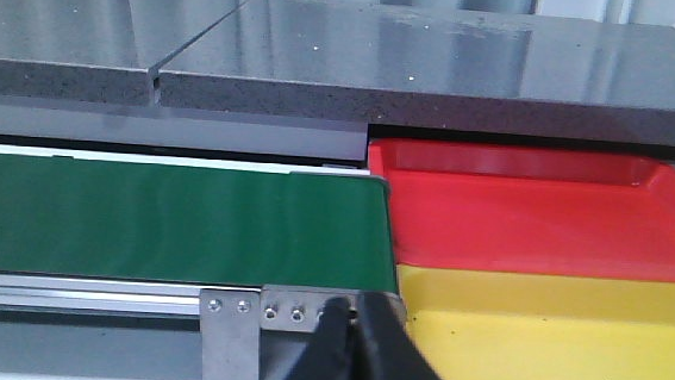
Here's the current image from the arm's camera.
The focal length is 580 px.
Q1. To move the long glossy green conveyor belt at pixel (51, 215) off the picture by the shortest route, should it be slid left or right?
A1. Left

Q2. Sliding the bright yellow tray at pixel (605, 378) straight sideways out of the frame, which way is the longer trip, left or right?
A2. Left

